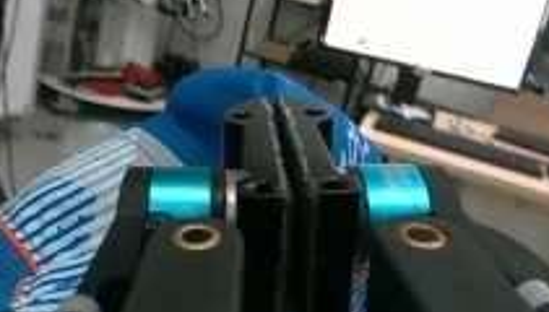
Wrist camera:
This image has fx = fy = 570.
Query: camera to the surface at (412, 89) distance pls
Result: 6 feet
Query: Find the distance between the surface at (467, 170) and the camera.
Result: 5 feet
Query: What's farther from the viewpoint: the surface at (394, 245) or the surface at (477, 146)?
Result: the surface at (477, 146)
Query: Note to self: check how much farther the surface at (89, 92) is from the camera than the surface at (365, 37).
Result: 4 feet
